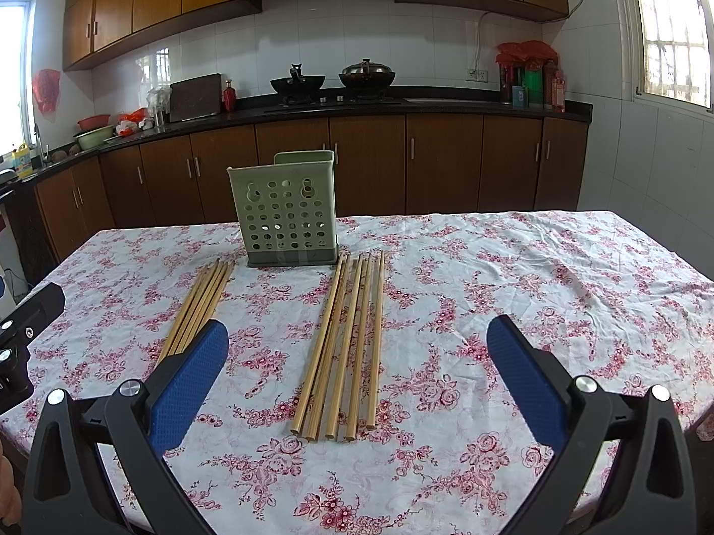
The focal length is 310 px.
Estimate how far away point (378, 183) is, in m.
1.57
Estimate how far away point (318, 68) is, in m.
1.80
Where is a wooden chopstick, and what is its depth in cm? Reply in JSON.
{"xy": [340, 266], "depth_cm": 40.0}
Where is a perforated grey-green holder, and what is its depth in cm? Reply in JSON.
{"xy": [284, 202], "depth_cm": 37.4}
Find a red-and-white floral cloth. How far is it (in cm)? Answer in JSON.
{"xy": [453, 460], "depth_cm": 16.9}
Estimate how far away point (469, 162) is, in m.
1.52
